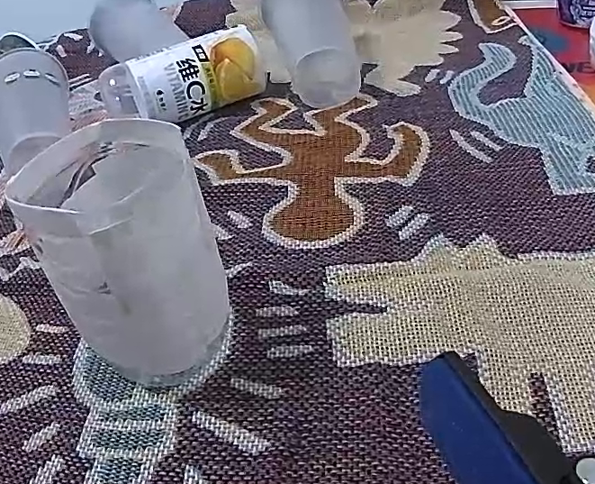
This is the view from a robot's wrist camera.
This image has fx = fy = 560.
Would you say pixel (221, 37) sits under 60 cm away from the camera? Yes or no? yes
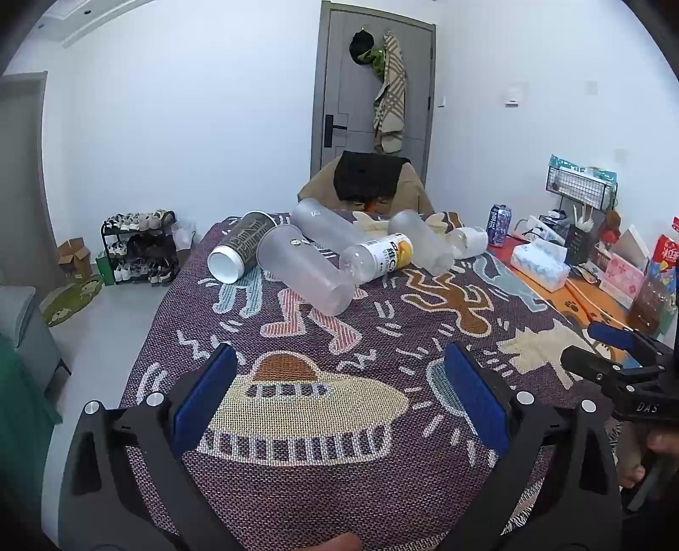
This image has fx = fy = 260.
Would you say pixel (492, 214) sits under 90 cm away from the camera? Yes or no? yes
